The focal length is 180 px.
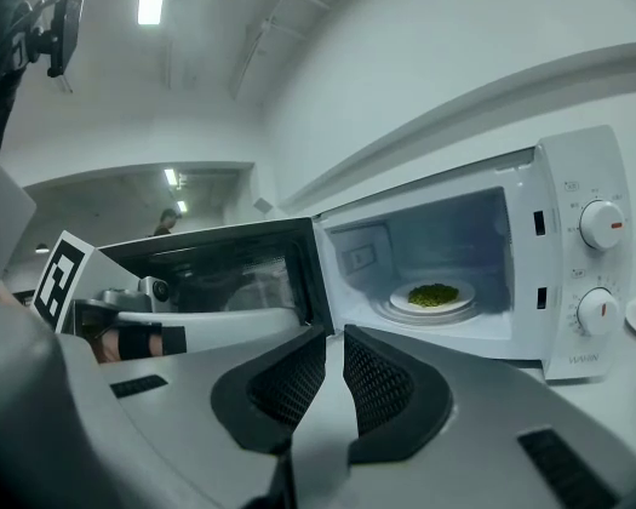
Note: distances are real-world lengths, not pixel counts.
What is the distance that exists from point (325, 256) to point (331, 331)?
149 millimetres

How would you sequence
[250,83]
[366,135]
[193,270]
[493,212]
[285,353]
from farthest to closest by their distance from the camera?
[250,83] → [366,135] → [493,212] → [193,270] → [285,353]

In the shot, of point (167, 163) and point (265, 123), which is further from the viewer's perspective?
point (265, 123)

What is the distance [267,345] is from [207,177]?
4.40 metres

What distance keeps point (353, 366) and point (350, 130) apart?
4.428 ft

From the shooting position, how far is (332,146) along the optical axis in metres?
1.25

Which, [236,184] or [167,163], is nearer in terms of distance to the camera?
[167,163]

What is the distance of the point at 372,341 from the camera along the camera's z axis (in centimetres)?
8.5

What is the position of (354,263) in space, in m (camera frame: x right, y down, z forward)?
(0.086, 0.022, 0.432)

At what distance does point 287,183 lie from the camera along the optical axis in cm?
192.5

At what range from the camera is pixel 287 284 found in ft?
1.08

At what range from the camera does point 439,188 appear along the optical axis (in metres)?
0.17

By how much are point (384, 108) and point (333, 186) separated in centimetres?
76.9

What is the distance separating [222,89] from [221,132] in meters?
0.76

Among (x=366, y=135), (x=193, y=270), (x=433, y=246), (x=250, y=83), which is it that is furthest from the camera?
(x=250, y=83)

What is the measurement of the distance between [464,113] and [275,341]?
3.821ft

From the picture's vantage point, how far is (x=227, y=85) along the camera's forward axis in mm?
1832

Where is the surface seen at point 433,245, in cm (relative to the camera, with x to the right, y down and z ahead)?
(29.8, -1.9, 42.5)

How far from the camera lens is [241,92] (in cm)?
185.3

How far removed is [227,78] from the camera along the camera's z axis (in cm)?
169.5

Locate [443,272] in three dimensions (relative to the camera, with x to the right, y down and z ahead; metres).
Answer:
(0.324, 0.051, 0.415)

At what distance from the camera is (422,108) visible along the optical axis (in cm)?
66.7

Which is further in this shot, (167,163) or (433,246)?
(167,163)
